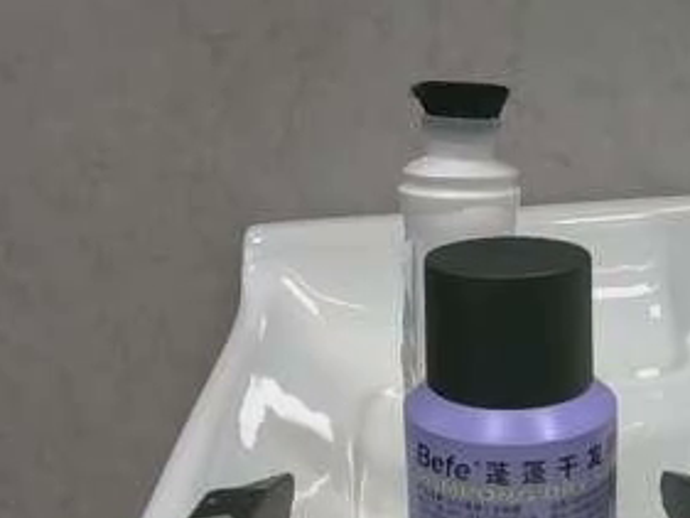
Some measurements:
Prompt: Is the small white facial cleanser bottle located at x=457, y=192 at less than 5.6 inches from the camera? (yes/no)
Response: No.

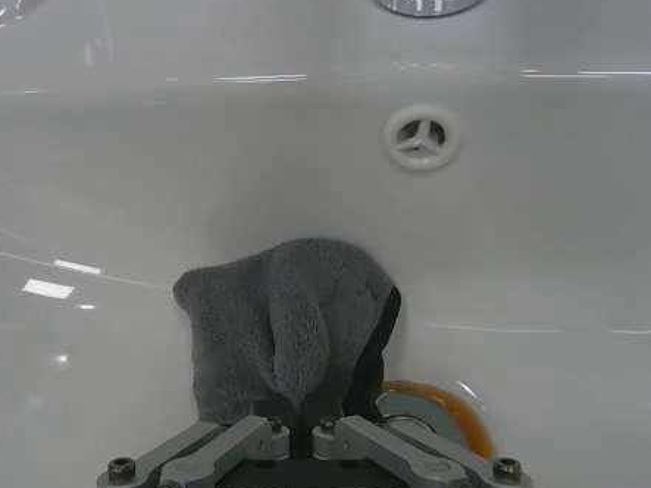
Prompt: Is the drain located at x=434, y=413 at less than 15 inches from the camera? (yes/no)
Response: Yes.

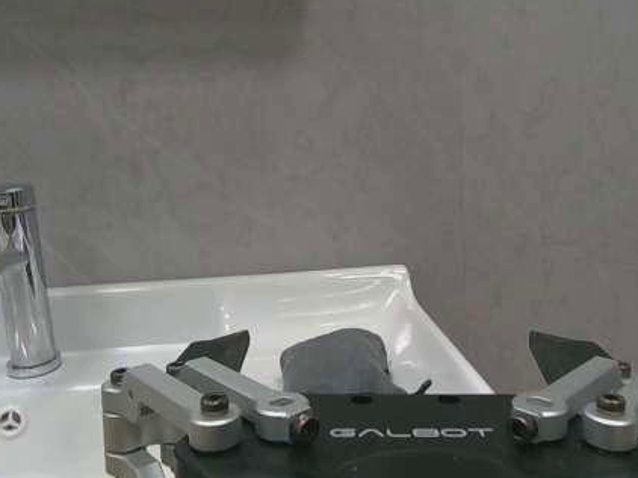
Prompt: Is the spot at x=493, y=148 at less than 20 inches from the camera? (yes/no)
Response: No.

